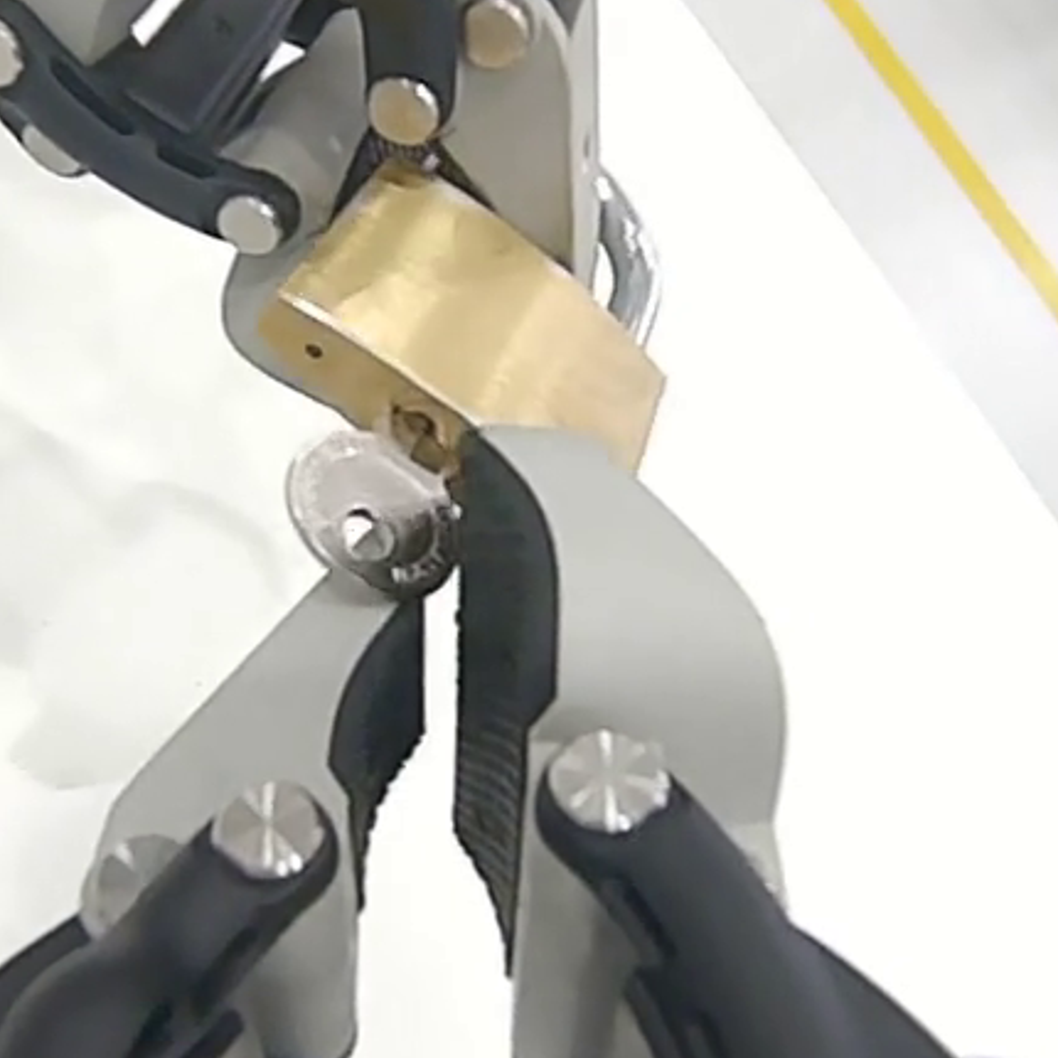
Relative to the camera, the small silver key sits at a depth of 11.3 cm.
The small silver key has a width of 1.8 cm.
